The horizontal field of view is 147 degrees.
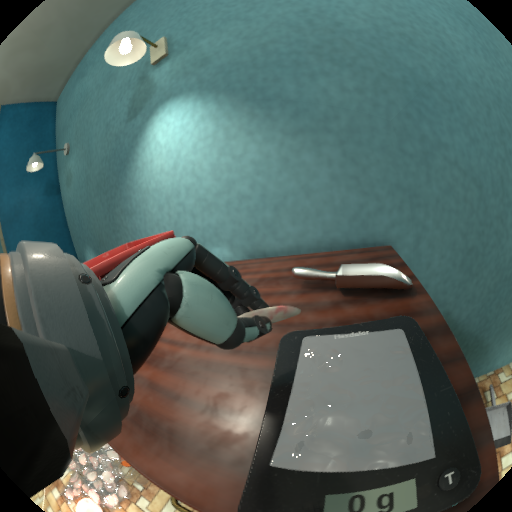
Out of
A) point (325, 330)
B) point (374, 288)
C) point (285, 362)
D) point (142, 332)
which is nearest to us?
point (142, 332)

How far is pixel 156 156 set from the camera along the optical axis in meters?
0.589

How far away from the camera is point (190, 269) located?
0.099 meters

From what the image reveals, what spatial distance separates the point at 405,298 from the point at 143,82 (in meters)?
1.038

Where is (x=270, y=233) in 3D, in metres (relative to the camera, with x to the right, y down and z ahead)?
(0.041, -0.063, 0.557)

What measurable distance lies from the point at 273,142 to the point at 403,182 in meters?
0.351

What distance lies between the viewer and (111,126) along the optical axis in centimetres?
60.9

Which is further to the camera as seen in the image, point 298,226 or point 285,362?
point 298,226

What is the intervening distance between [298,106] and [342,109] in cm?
11.2

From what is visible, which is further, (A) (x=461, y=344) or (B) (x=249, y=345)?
(A) (x=461, y=344)

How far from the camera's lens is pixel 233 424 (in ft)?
0.455

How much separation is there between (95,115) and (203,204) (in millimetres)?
892

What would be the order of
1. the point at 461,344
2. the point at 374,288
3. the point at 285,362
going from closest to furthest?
the point at 285,362, the point at 374,288, the point at 461,344

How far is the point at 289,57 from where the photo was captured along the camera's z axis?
0.344 metres

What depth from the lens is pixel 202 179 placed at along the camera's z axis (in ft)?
1.855

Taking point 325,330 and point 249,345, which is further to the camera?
point 249,345

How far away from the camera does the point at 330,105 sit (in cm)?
37.4

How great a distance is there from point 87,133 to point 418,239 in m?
1.539

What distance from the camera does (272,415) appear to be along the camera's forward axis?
0.421 ft

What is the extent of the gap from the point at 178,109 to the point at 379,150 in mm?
612

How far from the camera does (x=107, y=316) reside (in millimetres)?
40

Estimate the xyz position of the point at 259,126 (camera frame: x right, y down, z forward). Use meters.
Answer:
(0.009, -0.343, 0.454)

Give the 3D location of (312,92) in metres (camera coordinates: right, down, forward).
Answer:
(0.143, -0.414, 0.373)
